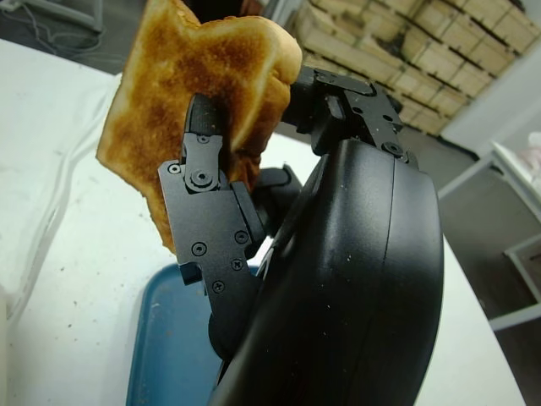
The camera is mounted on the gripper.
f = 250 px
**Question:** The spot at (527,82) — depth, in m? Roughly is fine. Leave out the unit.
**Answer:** 2.55

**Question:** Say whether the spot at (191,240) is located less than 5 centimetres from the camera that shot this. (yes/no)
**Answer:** no

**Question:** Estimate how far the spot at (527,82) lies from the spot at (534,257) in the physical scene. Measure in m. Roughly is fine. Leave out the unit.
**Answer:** 1.84

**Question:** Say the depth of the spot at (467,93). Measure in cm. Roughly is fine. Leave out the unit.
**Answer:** 273

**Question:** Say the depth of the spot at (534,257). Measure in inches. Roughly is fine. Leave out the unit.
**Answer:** 82

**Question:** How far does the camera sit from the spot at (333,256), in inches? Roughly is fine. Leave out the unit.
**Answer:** 2

